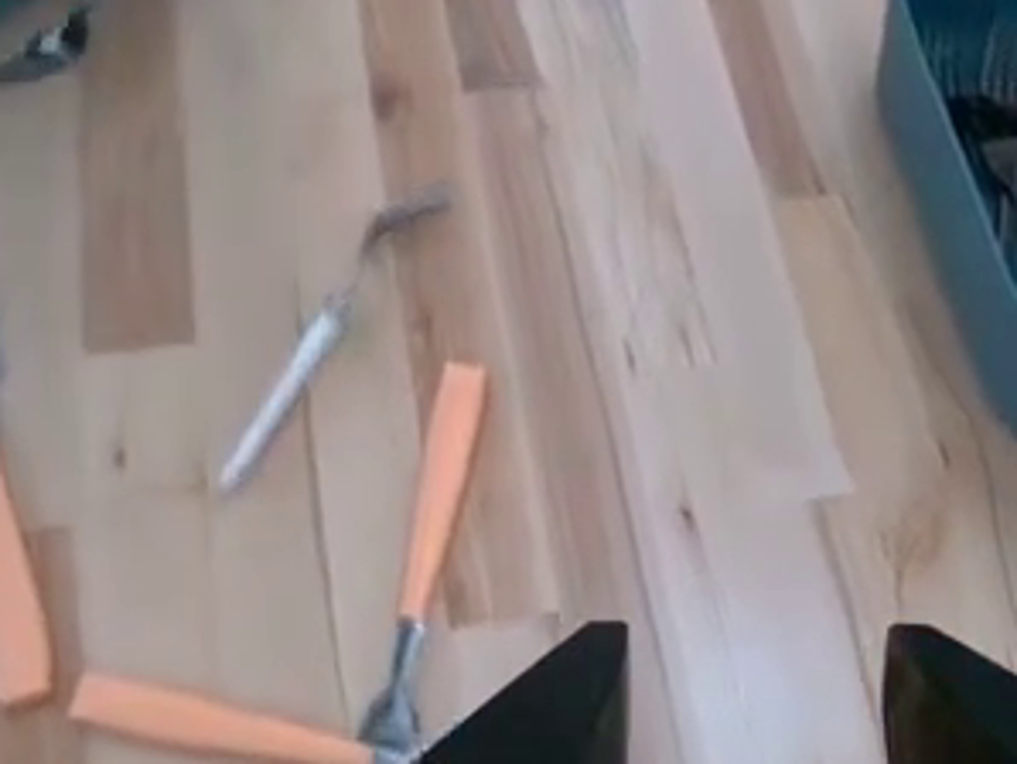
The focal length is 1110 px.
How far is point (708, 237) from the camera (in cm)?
51.6
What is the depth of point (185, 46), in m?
0.532
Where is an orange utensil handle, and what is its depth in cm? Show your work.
Pixel: (462, 390)
Edges: (408, 614), (470, 366)
Apparent span = sqrt((470 - 408)^2 + (614 - 366)^2) = 256 px
Actual span: about 10.7 cm
Depth = focal length * actual span / apparent span = 1110 * 10.7 / 256 = 46.4 cm
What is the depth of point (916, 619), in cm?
45.4
